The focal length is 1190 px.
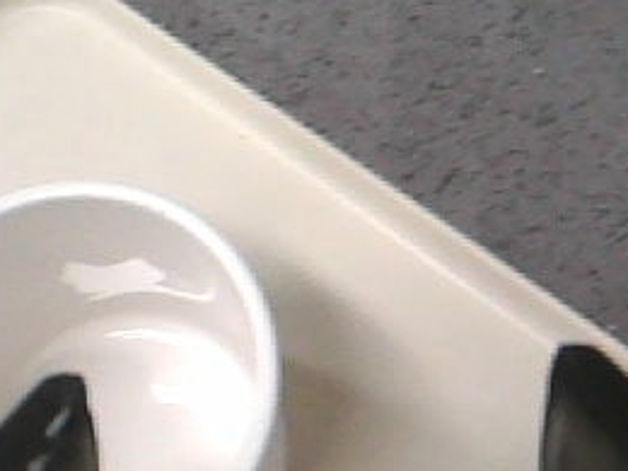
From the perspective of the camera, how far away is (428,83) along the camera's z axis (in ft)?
1.279

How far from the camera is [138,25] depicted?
1.272 feet

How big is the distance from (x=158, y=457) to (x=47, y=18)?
156 millimetres

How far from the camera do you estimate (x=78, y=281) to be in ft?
1.143

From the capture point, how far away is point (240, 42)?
0.399 metres

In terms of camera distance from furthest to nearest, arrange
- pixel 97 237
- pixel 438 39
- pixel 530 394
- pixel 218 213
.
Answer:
pixel 438 39 → pixel 218 213 → pixel 530 394 → pixel 97 237

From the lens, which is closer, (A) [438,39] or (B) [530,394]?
(B) [530,394]

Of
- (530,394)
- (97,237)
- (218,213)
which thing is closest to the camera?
(97,237)

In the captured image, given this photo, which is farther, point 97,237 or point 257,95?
point 257,95

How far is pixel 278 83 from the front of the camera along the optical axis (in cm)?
39.2

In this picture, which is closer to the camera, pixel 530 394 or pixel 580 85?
pixel 530 394

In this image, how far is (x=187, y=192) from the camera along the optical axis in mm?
375

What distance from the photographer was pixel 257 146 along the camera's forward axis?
379 mm

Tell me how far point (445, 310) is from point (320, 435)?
5.2cm

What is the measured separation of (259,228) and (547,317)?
0.090 m

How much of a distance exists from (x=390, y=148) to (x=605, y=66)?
3.05 inches

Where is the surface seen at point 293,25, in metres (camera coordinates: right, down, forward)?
(-0.007, -0.072, 0.401)

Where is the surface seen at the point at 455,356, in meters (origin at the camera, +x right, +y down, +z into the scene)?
(0.041, 0.035, 0.350)

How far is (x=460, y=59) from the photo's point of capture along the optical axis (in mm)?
393

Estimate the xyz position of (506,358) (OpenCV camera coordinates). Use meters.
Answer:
(0.056, 0.035, 0.349)

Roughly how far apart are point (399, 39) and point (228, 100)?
63 millimetres

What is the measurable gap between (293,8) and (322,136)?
51 millimetres

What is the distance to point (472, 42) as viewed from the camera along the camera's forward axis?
15.58 inches
